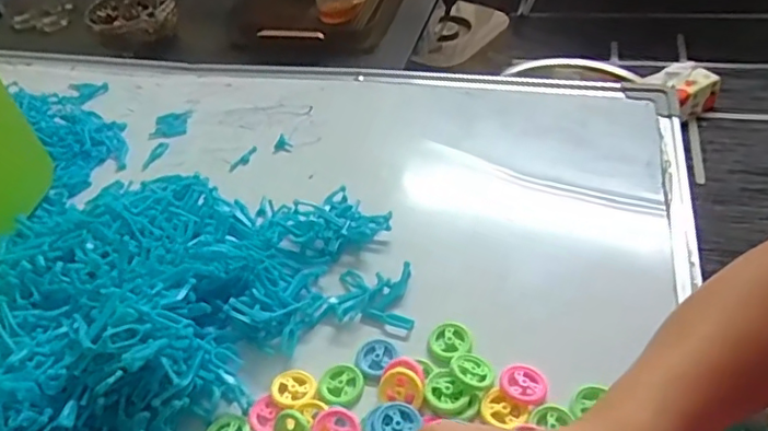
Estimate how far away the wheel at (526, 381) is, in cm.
39.9
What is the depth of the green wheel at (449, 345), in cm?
42.8
